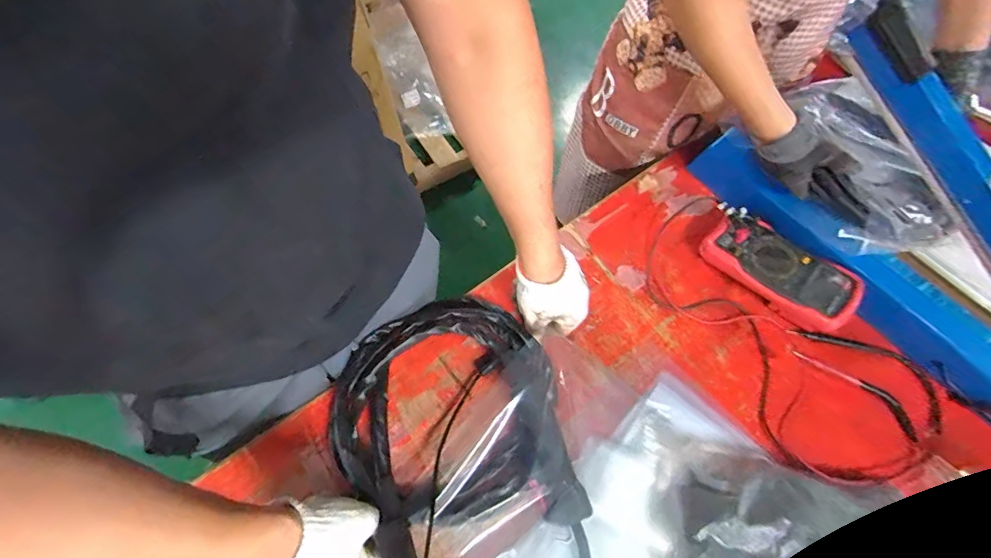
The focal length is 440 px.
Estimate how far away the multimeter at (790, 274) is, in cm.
62.3
